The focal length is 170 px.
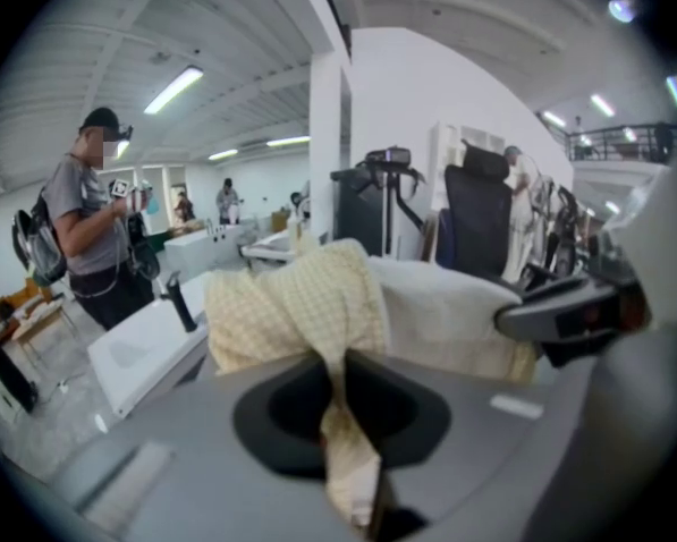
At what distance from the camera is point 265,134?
3451mm

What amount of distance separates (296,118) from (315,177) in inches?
115.39

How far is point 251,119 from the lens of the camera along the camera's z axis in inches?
103.49

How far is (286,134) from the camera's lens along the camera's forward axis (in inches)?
141.88

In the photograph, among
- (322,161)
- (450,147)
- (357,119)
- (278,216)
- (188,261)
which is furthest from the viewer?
(278,216)

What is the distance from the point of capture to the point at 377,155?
38.94 inches

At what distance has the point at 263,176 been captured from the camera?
15.467 feet

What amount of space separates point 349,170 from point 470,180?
0.721 meters

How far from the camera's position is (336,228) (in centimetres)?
128.4

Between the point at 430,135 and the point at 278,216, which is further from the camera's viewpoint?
the point at 278,216

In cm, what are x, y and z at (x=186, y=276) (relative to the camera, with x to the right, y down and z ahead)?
(-254.1, 10.3, 228.8)

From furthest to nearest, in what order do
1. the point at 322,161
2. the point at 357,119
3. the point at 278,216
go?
the point at 278,216, the point at 357,119, the point at 322,161

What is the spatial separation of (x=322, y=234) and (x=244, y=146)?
15.637ft

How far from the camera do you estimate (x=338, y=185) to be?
3.726 feet

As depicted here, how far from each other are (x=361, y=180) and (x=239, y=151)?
5427 mm

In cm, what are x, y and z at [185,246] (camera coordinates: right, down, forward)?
(-242.8, -37.4, 214.1)

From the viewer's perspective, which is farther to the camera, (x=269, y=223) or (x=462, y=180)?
(x=269, y=223)

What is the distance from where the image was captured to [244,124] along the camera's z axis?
2.753 meters

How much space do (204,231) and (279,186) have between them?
2.837 m

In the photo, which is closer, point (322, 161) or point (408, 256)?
point (408, 256)

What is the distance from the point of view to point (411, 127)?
178.2cm

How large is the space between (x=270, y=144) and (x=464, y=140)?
501.1 centimetres

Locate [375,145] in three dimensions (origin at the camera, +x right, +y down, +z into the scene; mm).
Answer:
(518, -1703, 1978)
